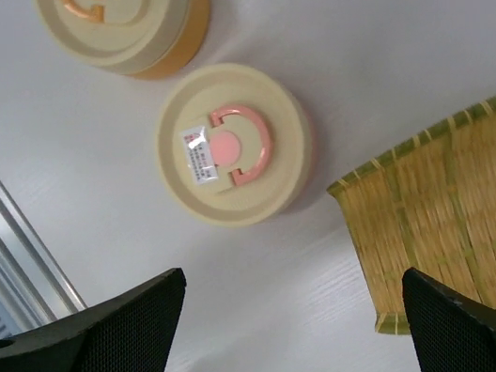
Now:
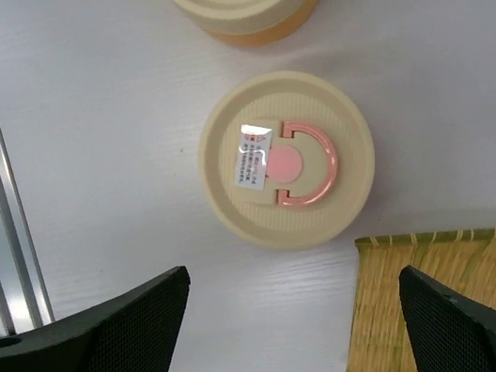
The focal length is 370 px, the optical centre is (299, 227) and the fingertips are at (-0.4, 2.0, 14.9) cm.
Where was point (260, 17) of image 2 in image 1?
[156, 42]
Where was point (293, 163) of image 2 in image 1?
[232, 144]
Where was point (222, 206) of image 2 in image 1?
[195, 207]
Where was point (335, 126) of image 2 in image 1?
[252, 96]
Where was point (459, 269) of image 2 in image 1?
[440, 173]
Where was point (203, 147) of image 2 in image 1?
[160, 165]
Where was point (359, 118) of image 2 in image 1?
[267, 80]
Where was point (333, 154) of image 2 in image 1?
[260, 120]
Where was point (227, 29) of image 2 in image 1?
[140, 65]
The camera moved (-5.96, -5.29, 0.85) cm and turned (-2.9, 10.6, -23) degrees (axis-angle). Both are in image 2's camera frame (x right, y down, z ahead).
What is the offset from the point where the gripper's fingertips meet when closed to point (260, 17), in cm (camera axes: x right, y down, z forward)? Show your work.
In image 1: (156, 42)
Lens distortion: small
Without the rotation = (156, 42) rotated by (2.9, -10.6, 23) degrees = (167, -57)
Shift in x = 167 - 260 = -93 px
Pixels from centre = 167 - 299 = -132 px
Depth = (focal length × move right - pixels from centre × move ahead) / shift = (370 × (-5.96) - (-132) × 0.85) / (-93) = (-2205.2 - (-112.2)) / (-93) = -2093 / (-93) = 22.5 cm
Right of the camera ≈ -2.4 cm
Down from the camera ≈ -12.9 cm
Offset = (right, down, depth) - fingertips = (-2.4, -12.9, 22.5) - (-0.4, 2.0, 14.9) = (-2.0, -14.9, 7.6) cm
Between the fingers? no
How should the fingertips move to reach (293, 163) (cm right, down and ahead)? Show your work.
In image 1: (232, 144)
Lens distortion: small
Without the rotation = (232, 144) rotated by (2.9, -10.6, 23) degrees = (203, 86)
Shift in x = 203 - 293 = -90 px
Pixels from centre = 203 - 299 = -96 px
Depth = (focal length × move right - pixels from centre × move ahead) / shift = (370 × (-5.96) - (-96) × 0.85) / (-90) = (-2205.2 - (-81.6)) / (-90) = -2123.6 / (-90) = 23.6 cm
Right of the camera = (x - centre x) × depth / focal length = (293 - 299) × 23.6 / 370 = -0.4 cm
Down from the camera = (y - centre y) × depth / focal length = (163 - 227) × 23.6 / 370 = -4.1 cm
Offset = (right, down, depth) - fingertips = (-0.4, -4.1, 23.6) - (-0.4, 2.0, 14.9) = (0.0, -6.1, 8.7) cm
Between the fingers? no
